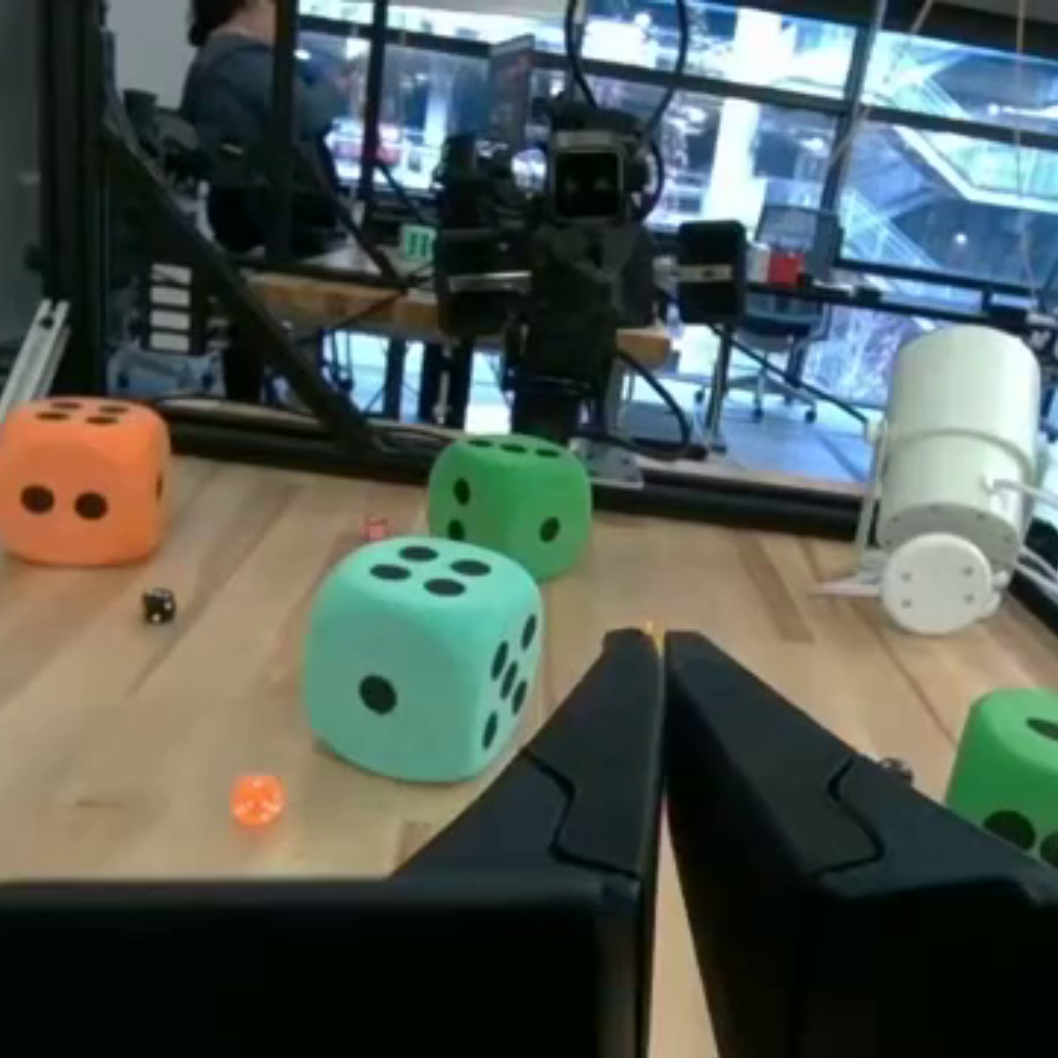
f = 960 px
> For my lab report, what is the width of the teal die at column 427, row 606?
A) 0.097 m B) 0.068 m
A
> How far is the teal die at column 427, row 606 from where the picture was taken?
A) 1.784 m B) 0.816 m C) 0.373 m D) 0.171 m
C
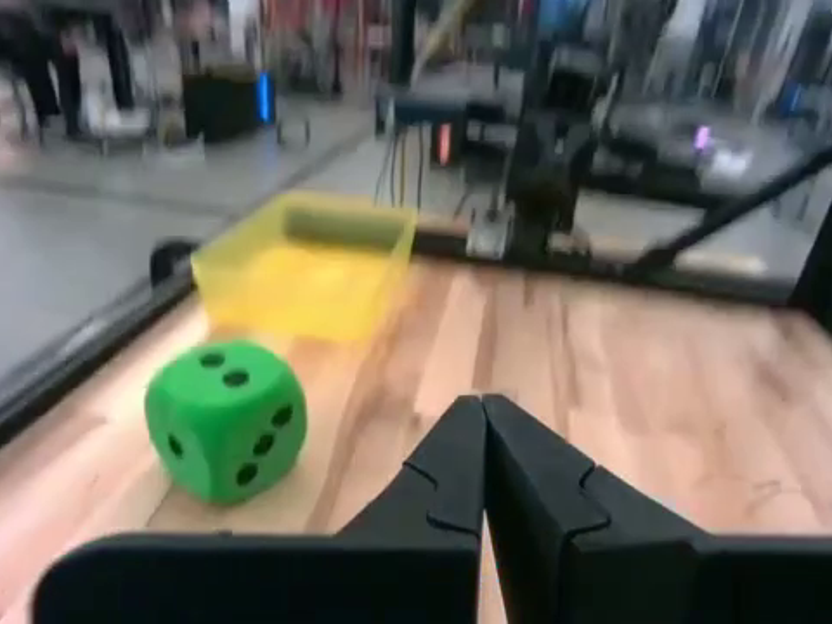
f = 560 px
> For my lab report, what is the width of the green dice?
A) 0.100 m B) 0.330 m C) 0.182 m D) 0.597 m
A
> How far is the green dice from where the picture was taken?
A) 0.077 m B) 0.162 m C) 0.342 m
C
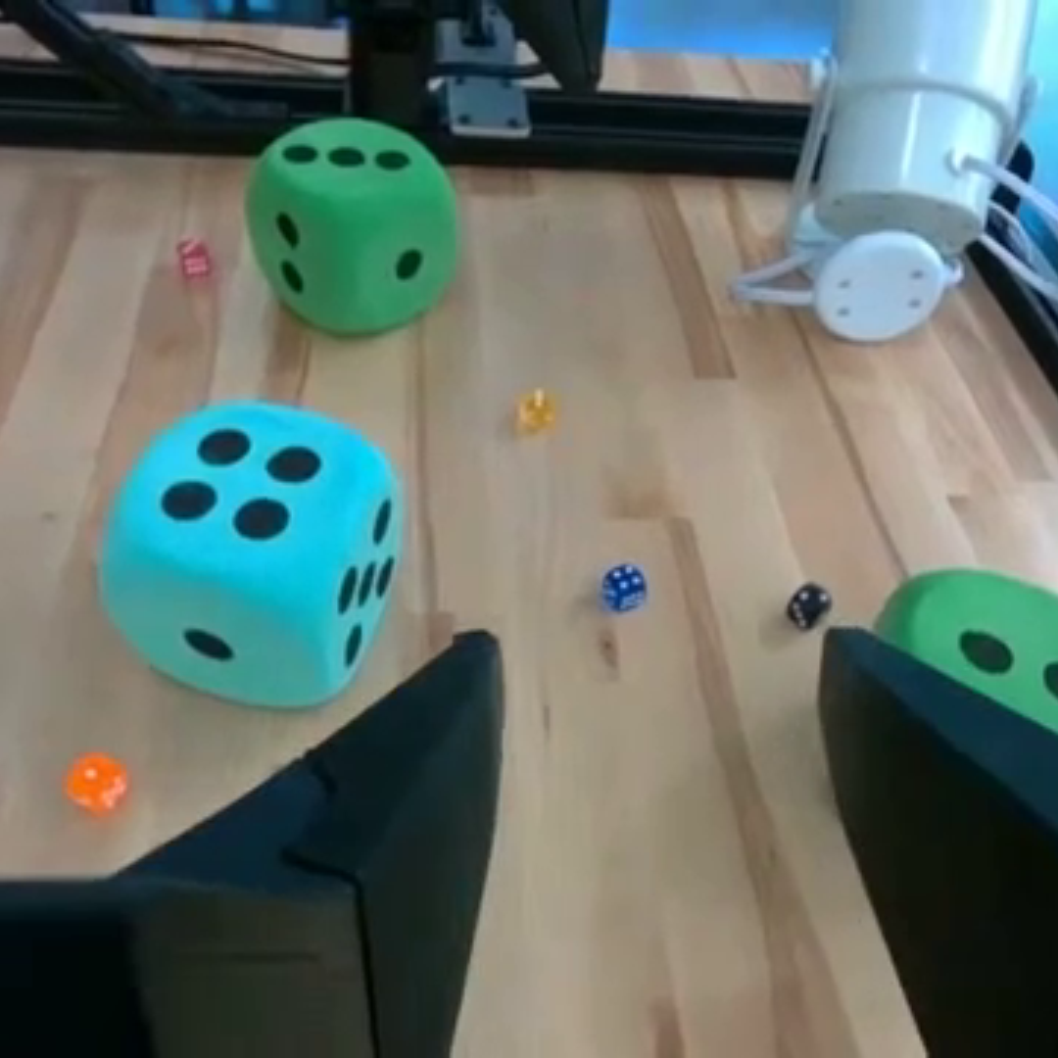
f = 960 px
> For my lab report, what is the width of the bright green die at column 351, row 210?
A) 0.101 m B) 0.477 m C) 0.220 m
A
> How far is the teal die at column 254, row 518 from where the picture was taken?
A) 0.162 m B) 0.307 m
B
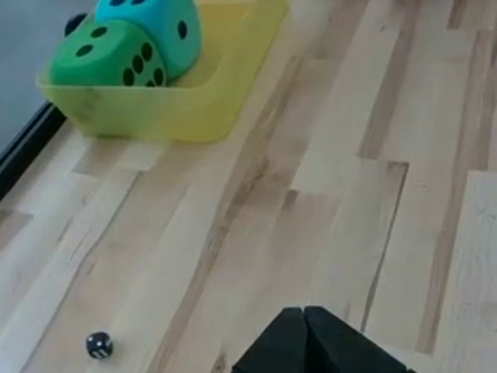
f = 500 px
> For my lab report, what is the width of the die at column 106, row 56?
A) 0.093 m B) 0.180 m
A
> How far is the die at column 106, row 56 from where the picture was taken?
A) 3.707 m B) 0.431 m C) 0.883 m D) 1.810 m
B
